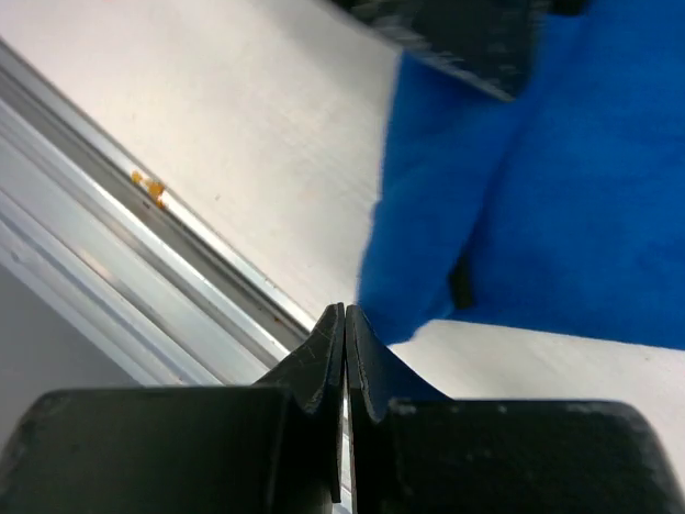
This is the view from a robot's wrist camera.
lens-to-point at (160, 37) distance (millimetres): 202
the point at (259, 44) camera depth (millimetres): 191
true distance the point at (101, 269) to the point at (160, 37) (millimetres): 129
the point at (259, 44)–the point at (670, 276) distance (millimetres): 196
depth at the point at (670, 276) (millimetres): 168
farther from viewpoint the point at (101, 269) vs the point at (486, 344): point at (101, 269)
measured depth of the point at (307, 320) (millimetres): 223
depth to the point at (177, 314) (millimetres): 240
